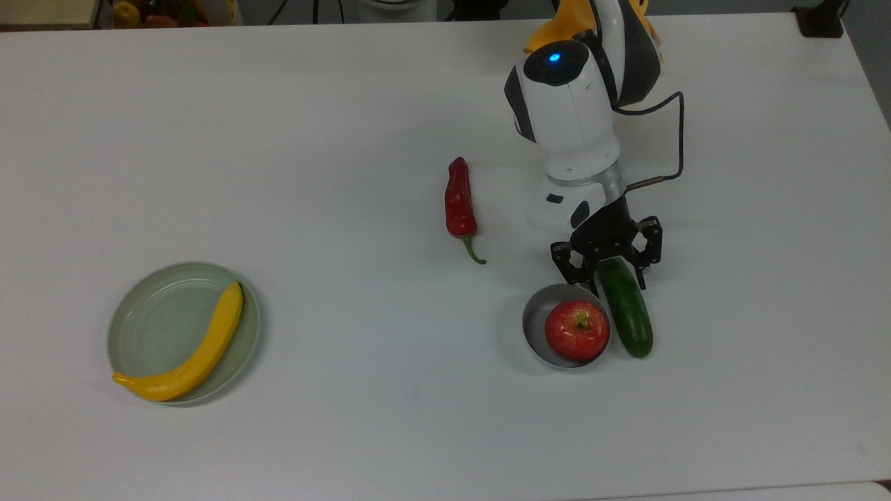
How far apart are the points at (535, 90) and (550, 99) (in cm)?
1.9
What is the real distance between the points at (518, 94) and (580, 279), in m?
0.27
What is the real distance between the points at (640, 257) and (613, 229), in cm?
9.7
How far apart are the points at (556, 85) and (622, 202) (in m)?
0.18
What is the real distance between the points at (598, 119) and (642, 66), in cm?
11.1
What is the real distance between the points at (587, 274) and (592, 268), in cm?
1.7
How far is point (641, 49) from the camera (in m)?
0.71
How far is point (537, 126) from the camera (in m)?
0.68
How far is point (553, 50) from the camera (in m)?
0.66
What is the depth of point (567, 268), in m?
0.82
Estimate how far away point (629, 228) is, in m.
0.78
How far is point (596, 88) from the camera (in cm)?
64.2
